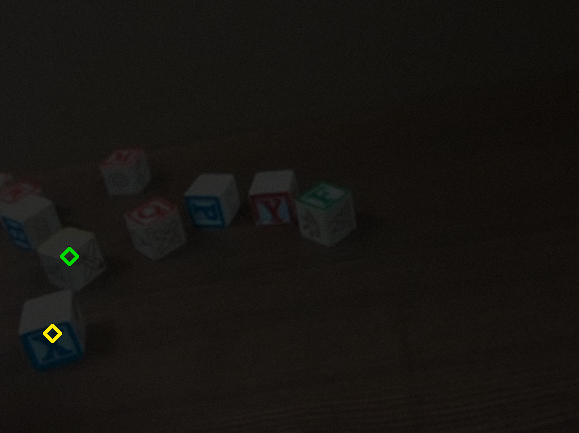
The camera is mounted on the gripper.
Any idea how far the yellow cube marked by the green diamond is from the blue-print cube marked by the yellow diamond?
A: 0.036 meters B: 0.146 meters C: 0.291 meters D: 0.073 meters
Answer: D
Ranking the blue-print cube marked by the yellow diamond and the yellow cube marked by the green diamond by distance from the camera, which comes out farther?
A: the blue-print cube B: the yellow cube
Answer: B
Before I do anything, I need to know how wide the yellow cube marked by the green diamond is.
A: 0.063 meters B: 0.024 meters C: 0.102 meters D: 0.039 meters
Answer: D
